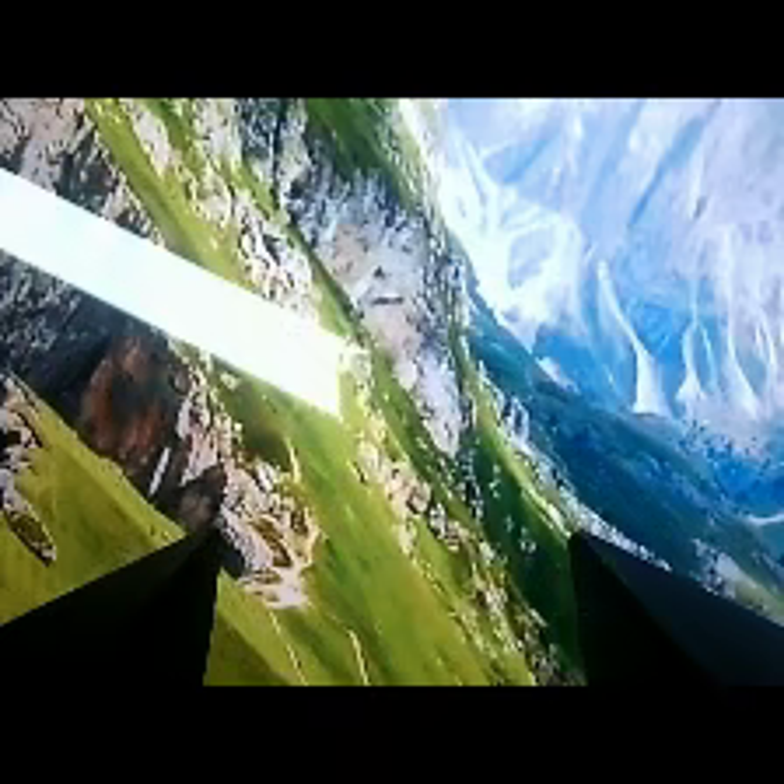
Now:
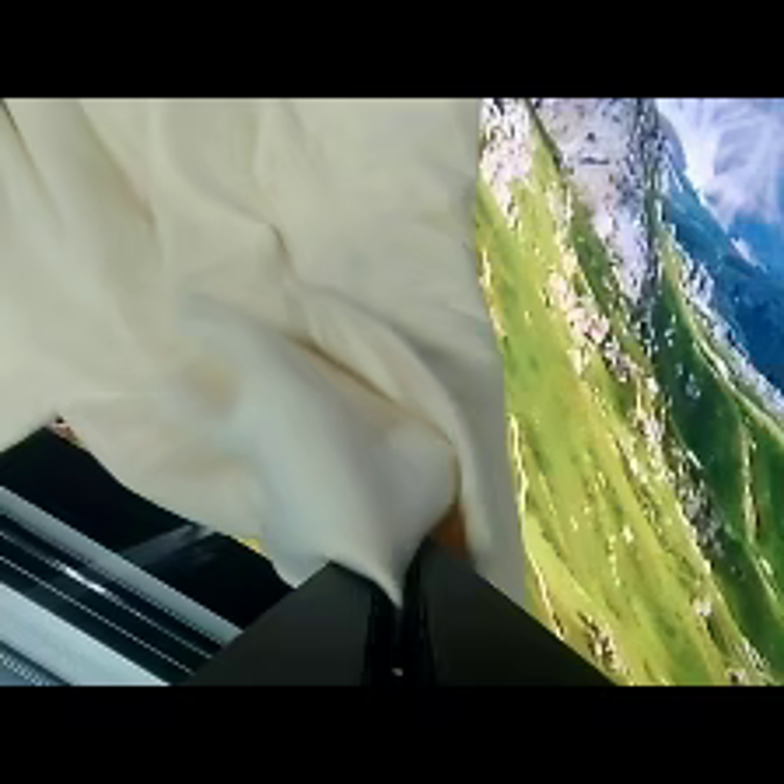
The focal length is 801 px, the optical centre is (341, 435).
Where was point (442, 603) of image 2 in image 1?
on the gripper
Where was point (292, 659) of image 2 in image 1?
on the gripper
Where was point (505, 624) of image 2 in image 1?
on the gripper
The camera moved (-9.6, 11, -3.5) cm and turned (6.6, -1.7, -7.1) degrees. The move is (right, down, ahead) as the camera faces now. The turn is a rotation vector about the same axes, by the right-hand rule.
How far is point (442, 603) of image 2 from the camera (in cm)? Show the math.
Match in image 1: it moves with the camera, so can't triangulate
Depth by eye ≈ 13.0 cm
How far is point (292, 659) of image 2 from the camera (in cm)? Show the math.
Match in image 1: it moves with the camera, so can't triangulate
Depth by eye ≈ 10.8 cm
